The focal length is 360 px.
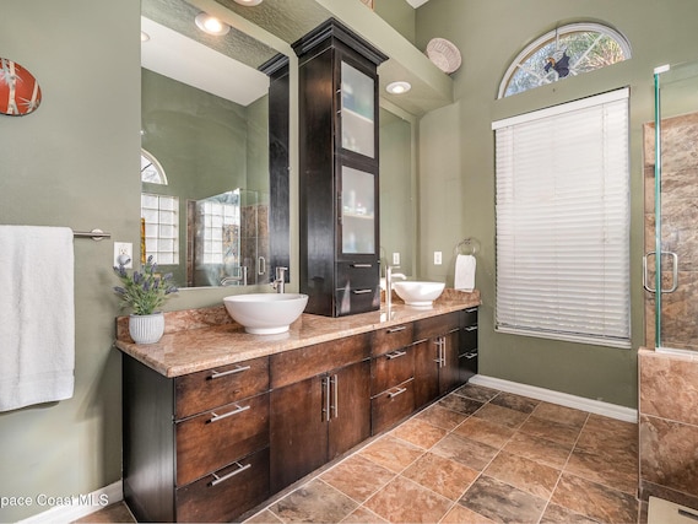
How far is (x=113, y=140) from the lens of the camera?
1.64m

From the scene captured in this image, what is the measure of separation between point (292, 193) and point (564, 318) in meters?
2.25

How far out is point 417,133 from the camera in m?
3.59

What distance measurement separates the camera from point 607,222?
2614 mm

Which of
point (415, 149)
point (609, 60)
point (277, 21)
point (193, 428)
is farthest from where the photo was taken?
point (415, 149)

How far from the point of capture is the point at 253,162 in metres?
2.25

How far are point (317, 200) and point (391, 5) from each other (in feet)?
7.31

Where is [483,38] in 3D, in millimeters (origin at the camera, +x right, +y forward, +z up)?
(1165, 3165, 1941)

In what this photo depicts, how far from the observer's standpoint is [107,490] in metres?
1.60

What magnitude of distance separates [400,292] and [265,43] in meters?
1.99

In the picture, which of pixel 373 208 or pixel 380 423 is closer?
pixel 380 423

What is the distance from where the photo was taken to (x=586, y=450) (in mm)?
2146

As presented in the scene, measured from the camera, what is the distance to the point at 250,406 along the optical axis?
4.88 ft

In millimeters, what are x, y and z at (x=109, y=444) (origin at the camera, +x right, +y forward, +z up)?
(-1122, 1625, -855)

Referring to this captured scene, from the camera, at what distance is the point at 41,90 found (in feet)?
4.74

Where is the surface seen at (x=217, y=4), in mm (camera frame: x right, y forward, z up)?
(-754, 2013, 1473)

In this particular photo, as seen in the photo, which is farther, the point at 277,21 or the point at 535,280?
the point at 535,280

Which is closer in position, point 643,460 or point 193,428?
point 193,428

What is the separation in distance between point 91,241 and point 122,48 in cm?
93

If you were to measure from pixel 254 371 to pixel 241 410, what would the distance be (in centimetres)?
16

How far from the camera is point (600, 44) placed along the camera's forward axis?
2.72m

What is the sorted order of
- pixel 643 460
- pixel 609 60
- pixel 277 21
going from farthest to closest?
pixel 609 60, pixel 277 21, pixel 643 460

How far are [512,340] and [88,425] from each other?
9.67ft
